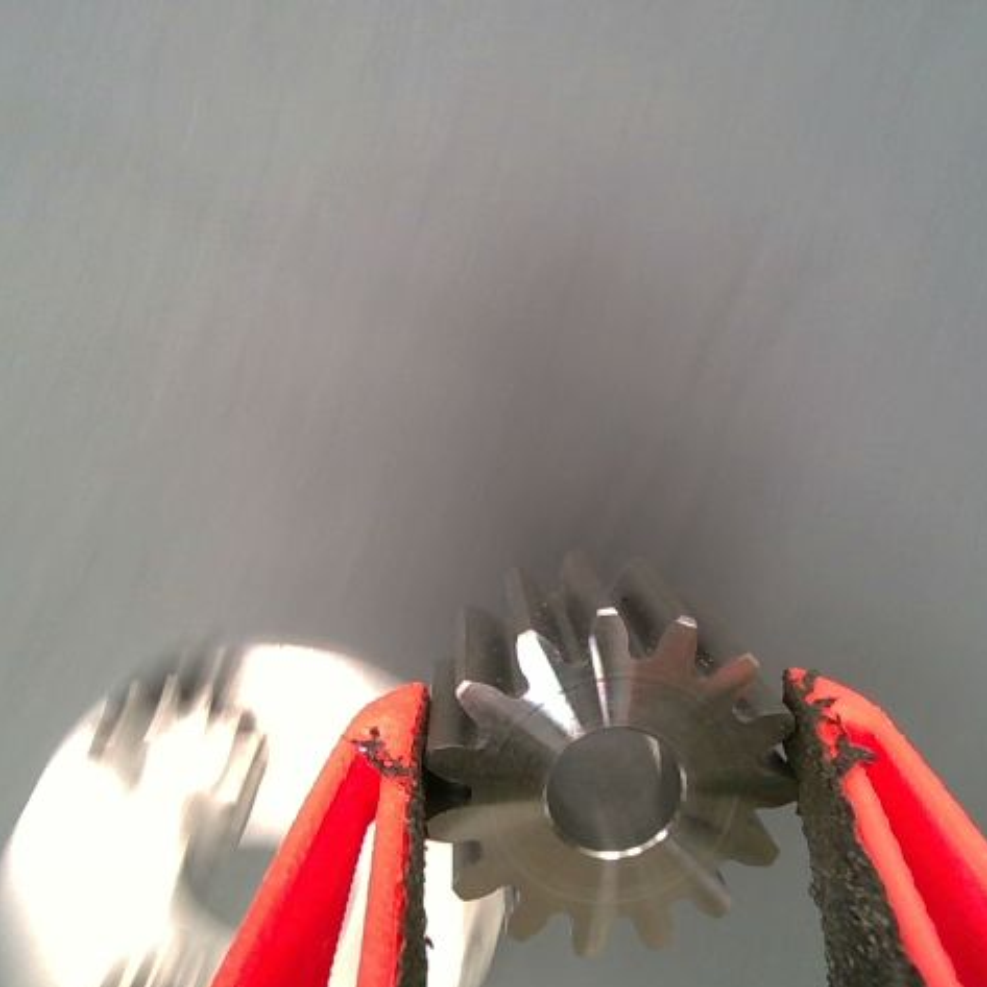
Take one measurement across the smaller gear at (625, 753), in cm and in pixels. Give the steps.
Physical size ≈ 3.8 cm
Opposite edges: (428, 759), (777, 749)
Apparent size = sqrt((777 - 428)^2 + (759 - 749)^2) = 349 px
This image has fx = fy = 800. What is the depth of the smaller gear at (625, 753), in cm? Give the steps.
Distance = focal length * physical size / apparent size = 800 * 3.8 / 349 = 8.7 cm
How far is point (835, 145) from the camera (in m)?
0.214
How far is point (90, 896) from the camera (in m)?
0.219
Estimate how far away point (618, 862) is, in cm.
8.9
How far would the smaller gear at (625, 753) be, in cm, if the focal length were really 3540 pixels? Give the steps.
Distance = focal length * physical size / apparent size = 3540 * 3.8 / 349 = 38.5 cm
